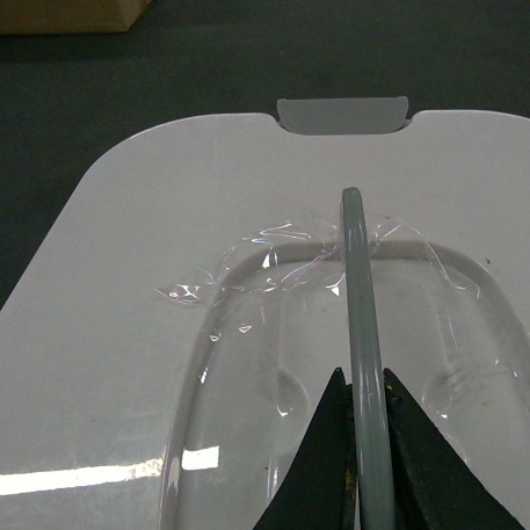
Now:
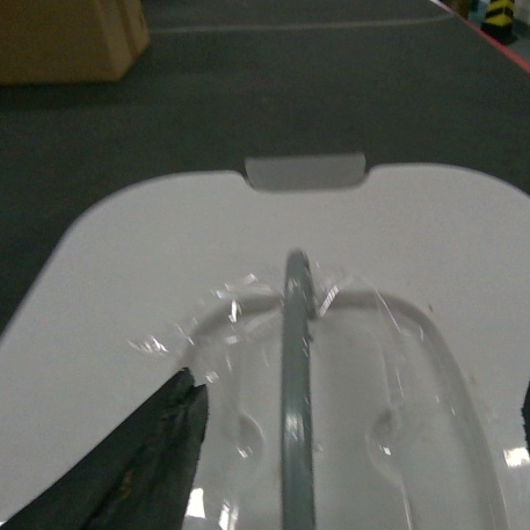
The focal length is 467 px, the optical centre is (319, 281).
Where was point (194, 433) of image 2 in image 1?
on the gripper
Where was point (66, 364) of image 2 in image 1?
[99, 319]
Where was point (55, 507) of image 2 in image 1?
on the gripper
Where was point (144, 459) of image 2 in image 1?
on the gripper
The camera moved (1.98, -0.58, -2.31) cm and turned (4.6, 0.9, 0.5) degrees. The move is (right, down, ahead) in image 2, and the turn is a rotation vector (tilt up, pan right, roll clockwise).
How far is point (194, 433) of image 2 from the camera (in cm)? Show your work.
In image 1: it moves with the camera, so can't triangulate
Depth ≈ 9.8 cm
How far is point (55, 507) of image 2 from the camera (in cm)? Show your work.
In image 1: it moves with the camera, so can't triangulate
Depth ≈ 6.3 cm
